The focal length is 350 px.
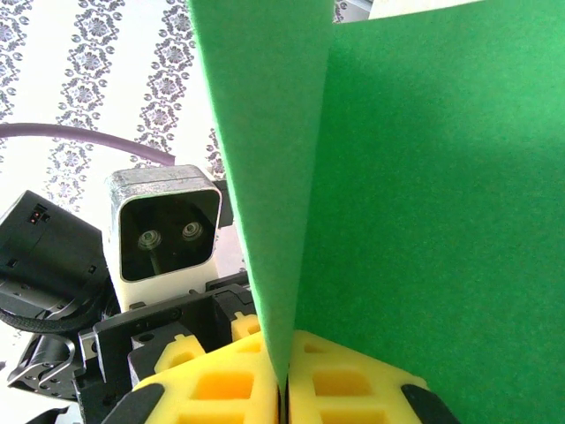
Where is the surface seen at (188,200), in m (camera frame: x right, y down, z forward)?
(-0.038, -0.006, 0.140)

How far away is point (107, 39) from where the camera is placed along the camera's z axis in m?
0.618

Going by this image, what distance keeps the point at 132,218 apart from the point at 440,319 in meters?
0.109

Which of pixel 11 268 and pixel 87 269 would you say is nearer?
pixel 11 268

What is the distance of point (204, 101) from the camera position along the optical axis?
682 mm

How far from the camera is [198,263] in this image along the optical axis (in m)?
0.162

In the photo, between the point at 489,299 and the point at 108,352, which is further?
the point at 108,352

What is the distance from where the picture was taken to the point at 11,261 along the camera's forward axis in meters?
0.181

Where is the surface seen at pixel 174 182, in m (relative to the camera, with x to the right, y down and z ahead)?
(-0.043, -0.013, 0.139)

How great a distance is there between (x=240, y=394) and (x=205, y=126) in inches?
26.43

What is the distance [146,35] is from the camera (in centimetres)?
63.4

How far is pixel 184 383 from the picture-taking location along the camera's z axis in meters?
0.064

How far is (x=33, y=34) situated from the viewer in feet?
1.926

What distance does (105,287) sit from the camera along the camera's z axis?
0.215 meters

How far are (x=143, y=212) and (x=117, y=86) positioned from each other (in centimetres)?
61.4

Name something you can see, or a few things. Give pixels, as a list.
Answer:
- paper [424, 177]

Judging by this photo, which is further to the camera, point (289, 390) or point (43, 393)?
point (43, 393)

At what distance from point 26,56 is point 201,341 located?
2.204ft
